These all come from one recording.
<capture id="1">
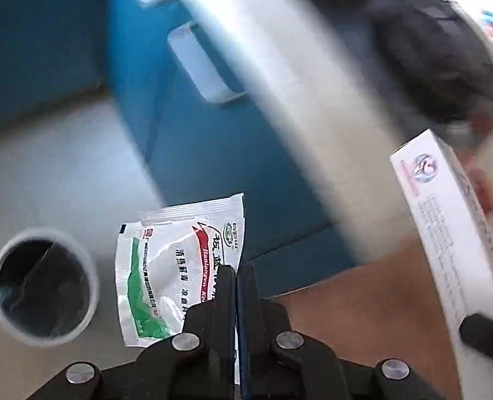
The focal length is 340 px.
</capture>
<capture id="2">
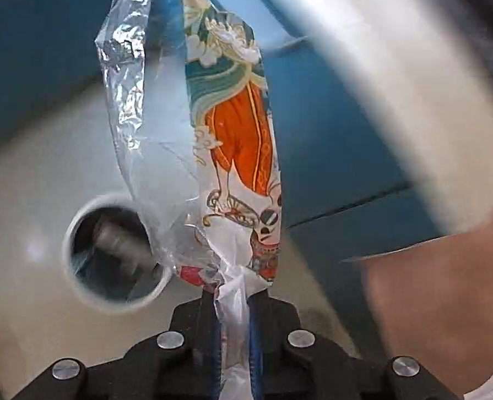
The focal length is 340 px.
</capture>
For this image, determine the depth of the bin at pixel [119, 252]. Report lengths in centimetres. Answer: Approx. 78.9 centimetres
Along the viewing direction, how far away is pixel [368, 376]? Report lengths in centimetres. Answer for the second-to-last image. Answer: Approx. 7.3 centimetres
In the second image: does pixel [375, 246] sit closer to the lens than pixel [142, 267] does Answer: Yes
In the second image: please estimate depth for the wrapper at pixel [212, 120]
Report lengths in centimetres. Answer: Approx. 9.9 centimetres
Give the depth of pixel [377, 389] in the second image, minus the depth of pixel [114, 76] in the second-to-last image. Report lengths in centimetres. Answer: -81.3 centimetres
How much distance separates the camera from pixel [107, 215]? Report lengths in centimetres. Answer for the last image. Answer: Approx. 75.5 centimetres
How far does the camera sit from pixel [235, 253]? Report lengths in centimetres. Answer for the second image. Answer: Approx. 10.3 centimetres
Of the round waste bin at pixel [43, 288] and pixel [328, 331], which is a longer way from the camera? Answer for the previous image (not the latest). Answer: The round waste bin at pixel [43, 288]
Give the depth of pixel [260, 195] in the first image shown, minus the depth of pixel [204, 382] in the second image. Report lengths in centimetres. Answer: 44.2 centimetres
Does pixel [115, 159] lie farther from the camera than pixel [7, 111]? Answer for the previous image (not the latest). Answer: Yes
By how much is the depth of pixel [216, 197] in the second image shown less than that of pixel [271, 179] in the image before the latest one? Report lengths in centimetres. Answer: 36.6 centimetres
